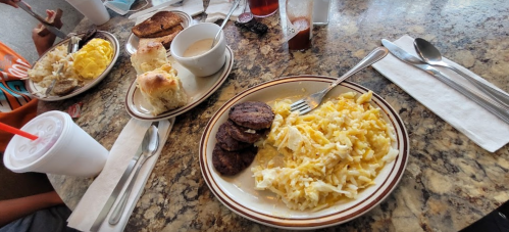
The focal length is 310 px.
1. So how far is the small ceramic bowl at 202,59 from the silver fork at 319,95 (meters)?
Around 0.183 m.
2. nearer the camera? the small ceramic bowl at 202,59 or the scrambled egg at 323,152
It's the scrambled egg.
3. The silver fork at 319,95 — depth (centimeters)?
Somewhere near 43.4 cm.
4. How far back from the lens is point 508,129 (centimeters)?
Close to 35.3 cm.
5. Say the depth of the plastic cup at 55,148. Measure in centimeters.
The camera is 37.0 cm from the plastic cup at 55,148.
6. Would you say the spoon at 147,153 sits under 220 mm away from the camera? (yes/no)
no
